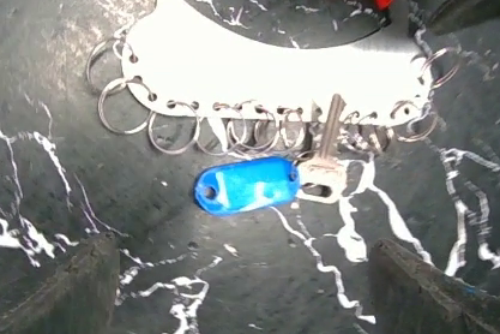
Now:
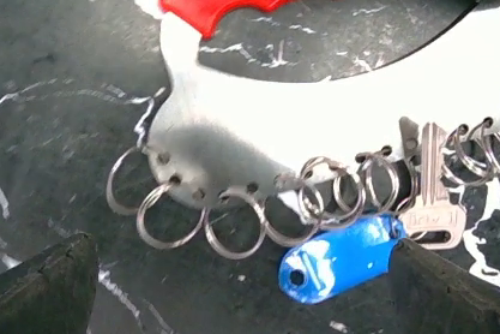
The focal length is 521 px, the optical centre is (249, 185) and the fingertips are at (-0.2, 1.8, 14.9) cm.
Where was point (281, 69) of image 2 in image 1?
[236, 28]
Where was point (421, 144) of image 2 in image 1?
[326, 112]
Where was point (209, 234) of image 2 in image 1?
[150, 133]
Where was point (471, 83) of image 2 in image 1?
[367, 82]
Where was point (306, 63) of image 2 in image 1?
[255, 29]
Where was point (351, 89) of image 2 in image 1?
[284, 57]
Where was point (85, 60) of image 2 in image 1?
out of view
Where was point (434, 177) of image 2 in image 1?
[330, 141]
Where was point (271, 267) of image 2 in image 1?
[190, 180]
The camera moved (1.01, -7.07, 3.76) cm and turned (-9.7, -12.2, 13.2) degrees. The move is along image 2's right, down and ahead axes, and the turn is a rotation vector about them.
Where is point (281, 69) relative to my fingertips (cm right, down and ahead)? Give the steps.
In image 1: (236, 28)
Lens distortion: small
Without the rotation = (236, 28) rotated by (9.7, 12.2, -13.2) degrees = (301, -82)
Disparity in y = -82 - 69 = -151 px
Pixels from centre = -82 - 185 = -267 px
Depth = (focal length * move down - pixels from centre * move ahead) / disparity = (521 * (-7.07) - (-267) * 3.76) / (-151) = (-3683.47 - (-1003.92)) / (-151) = -2679.55 / (-151) = 17.7 cm
Right of the camera = (x - centre x) * depth / focal length = (281 - 249) * 17.7 / 521 = 1.1 cm
Down from the camera = (y - centre y) * depth / focal length = (69 - 185) * 17.7 / 521 = -3.9 cm
Offset = (right, down, depth) - fingertips = (1.1, -3.9, 17.7) - (-0.2, 1.8, 14.9) = (1.3, -5.7, 2.8) cm
Between the fingers? no
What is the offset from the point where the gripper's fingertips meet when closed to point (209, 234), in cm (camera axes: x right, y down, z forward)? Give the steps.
In image 1: (150, 133)
Lens distortion: small
Without the rotation = (150, 133) rotated by (9.7, 12.2, -13.2) degrees = (241, 56)
Disparity in y = 56 - 234 = -178 px
Pixels from centre = 56 - 185 = -129 px
Depth = (focal length * move down - pixels from centre * move ahead) / disparity = (521 * (-7.07) - (-129) * 3.76) / (-178) = (-3683.47 - (-485.04)) / (-178) = -3198.43 / (-178) = 18.0 cm
Right of the camera = (x - centre x) * depth / focal length = (209 - 249) * 18.0 / 521 = -1.4 cm
Down from the camera = (y - centre y) * depth / focal length = (234 - 185) * 18.0 / 521 = 1.7 cm
Offset = (right, down, depth) - fingertips = (-1.4, 1.7, 18.0) - (-0.2, 1.8, 14.9) = (-1.2, -0.1, 3.1) cm
Between the fingers? no
